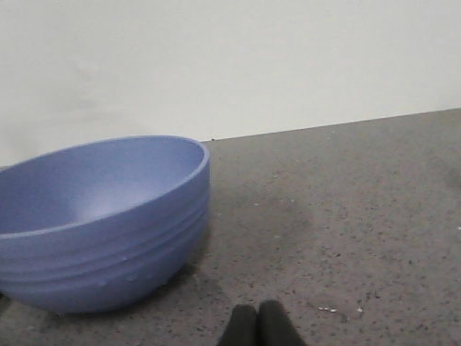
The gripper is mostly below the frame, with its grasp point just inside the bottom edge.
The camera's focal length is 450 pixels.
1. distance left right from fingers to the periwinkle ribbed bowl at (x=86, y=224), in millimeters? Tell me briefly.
From here, 76 mm to the left.
